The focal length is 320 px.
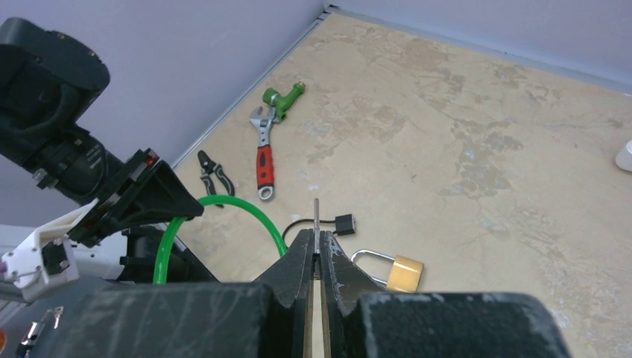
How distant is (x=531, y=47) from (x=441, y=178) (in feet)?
1.141

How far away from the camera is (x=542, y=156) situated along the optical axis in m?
0.548

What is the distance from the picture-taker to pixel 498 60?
67.1cm

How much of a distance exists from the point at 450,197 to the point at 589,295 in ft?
0.751

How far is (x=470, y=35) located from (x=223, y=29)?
1.870 ft

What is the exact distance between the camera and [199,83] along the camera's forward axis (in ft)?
2.581

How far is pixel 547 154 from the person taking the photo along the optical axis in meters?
0.547

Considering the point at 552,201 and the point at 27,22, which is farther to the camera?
the point at 552,201

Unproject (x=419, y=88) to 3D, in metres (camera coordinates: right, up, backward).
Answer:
(0.208, 0.204, -0.691)

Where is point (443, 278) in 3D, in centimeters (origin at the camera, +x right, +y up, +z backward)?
(18.8, -14.7, -49.8)

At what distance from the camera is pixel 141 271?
504mm

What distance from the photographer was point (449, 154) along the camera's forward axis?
0.596 metres

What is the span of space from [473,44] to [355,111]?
302 millimetres

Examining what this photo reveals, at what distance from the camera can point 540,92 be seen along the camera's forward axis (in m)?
0.607

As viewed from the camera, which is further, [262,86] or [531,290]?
[262,86]

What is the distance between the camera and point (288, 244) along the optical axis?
597 mm

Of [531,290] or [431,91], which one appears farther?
[431,91]

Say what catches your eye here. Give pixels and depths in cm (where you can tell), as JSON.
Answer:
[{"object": "red-handled wrench", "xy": [262, 153], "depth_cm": 69.8}, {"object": "green fitting", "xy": [281, 100], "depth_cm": 74.9}, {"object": "thin silver key", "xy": [316, 218]}]
